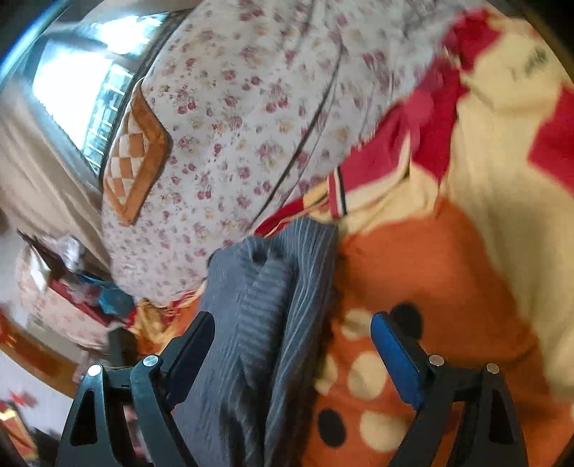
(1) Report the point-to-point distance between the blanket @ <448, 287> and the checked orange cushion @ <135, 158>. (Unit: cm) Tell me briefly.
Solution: 70.2cm or so.
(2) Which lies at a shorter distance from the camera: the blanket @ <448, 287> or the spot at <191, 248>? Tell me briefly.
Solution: The blanket @ <448, 287>, it seems.
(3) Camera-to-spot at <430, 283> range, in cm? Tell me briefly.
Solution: Estimated at 14.0cm.
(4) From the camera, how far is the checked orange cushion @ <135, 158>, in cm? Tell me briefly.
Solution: Approximately 46.4cm.
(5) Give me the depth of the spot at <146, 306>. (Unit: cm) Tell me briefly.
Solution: Approximately 77.3cm.
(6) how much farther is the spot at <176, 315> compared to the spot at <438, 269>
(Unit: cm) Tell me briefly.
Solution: By about 47.8cm.
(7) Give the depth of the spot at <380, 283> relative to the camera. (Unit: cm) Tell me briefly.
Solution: Somewhere near 17.3cm.
